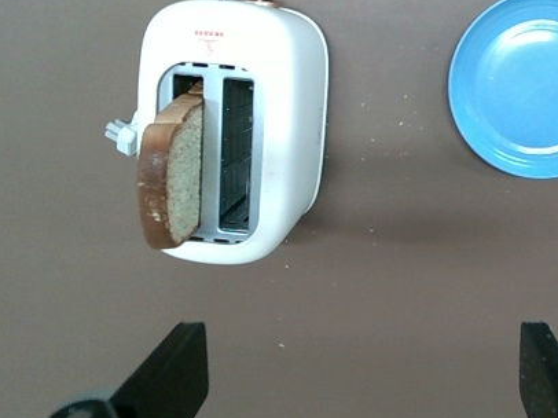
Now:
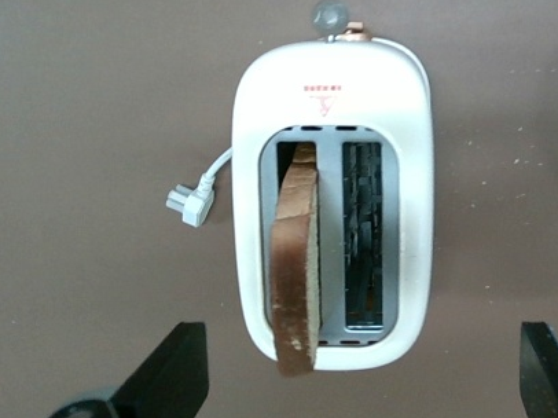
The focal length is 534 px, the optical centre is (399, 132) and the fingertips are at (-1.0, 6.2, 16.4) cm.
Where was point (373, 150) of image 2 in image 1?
[248, 87]
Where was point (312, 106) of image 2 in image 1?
[200, 47]
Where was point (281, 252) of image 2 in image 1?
[149, 144]
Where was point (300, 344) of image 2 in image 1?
[159, 216]
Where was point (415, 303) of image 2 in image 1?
[274, 213]
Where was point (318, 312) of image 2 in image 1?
[194, 210]
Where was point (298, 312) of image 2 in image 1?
[158, 190]
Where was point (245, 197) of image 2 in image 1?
[145, 115]
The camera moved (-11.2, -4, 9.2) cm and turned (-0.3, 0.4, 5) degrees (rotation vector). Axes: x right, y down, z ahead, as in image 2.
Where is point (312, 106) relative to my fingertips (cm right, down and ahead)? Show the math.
Same point in image 1: (200, 47)
Lens distortion: small
Without the rotation = (200, 47) rotated by (0.3, -0.4, -5) degrees = (189, 62)
Shift in x = 189 - 312 = -123 px
Pixels from centre = 189 - 399 = -210 px
Depth = (focal length × move right - pixels from centre × move ahead) / shift = (534 × (-11.2) - (-210) × 9.2) / (-123) = (-5980.8 - (-1932)) / (-123) = -4048.8 / (-123) = 32.9 cm
Right of the camera = (x - centre x) × depth / focal length = (312 - 399) × 32.9 / 534 = -5.4 cm
Down from the camera = (y - centre y) × depth / focal length = (106 - 132) × 32.9 / 534 = -1.6 cm
From the fingertips = (right, down, depth) - fingertips = (-5.4, -1.6, 32.9) - (-1.0, 6.2, 16.4) = (-4.4, -7.8, 16.5) cm
Between the fingers? no
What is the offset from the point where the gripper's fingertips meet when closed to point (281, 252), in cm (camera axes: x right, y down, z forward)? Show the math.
Same point in image 1: (149, 144)
Lens distortion: small
Without the rotation = (149, 144) rotated by (0.3, -0.4, -5) degrees = (146, 163)
Shift in x = 146 - 281 = -135 px
Pixels from centre = 146 - 399 = -253 px
Depth = (focal length × move right - pixels from centre × move ahead) / shift = (534 × (-11.2) - (-253) × 9.2) / (-135) = (-5980.8 - (-2327.6)) / (-135) = -3653.2 / (-135) = 27.1 cm
Right of the camera = (x - centre x) × depth / focal length = (281 - 399) × 27.1 / 534 = -6.0 cm
Down from the camera = (y - centre y) × depth / focal length = (252 - 132) × 27.1 / 534 = 6.1 cm
From the fingertips = (right, down, depth) - fingertips = (-6.0, 6.1, 27.1) - (-1.0, 6.2, 16.4) = (-5.0, -0.1, 10.7) cm
Between the fingers? no
